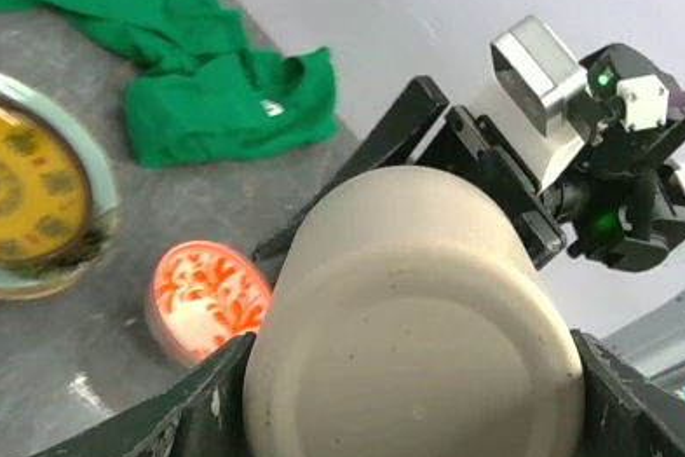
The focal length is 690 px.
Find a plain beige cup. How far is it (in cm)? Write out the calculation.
Position in the image: (415, 389)
Endpoints: (253, 456), (547, 296)
Span in pixels = √((547 - 253)² + (456 - 296)²) = 335 px
Real span ≈ 5.8 cm
Depth = focal length × real span / span in pixels = 690 × 5.8 / 335 = 11.9 cm
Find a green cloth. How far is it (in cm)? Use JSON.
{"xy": [213, 98], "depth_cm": 70.2}
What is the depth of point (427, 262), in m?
0.113
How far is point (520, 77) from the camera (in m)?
0.299
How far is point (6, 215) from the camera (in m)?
0.482
